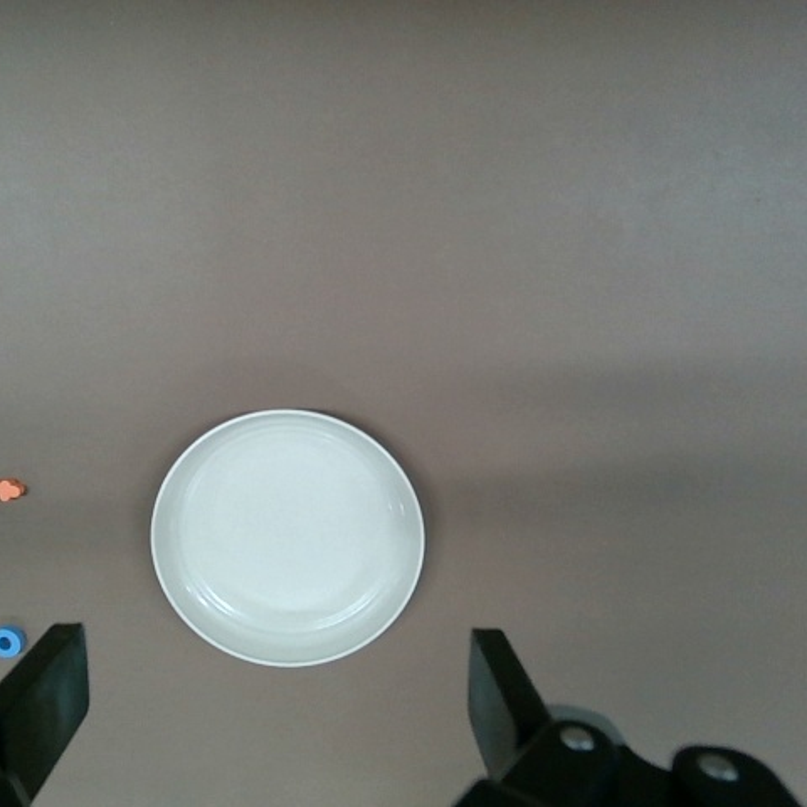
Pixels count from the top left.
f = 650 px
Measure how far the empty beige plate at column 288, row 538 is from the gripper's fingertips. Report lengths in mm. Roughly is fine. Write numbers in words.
three hundred thirty-two millimetres
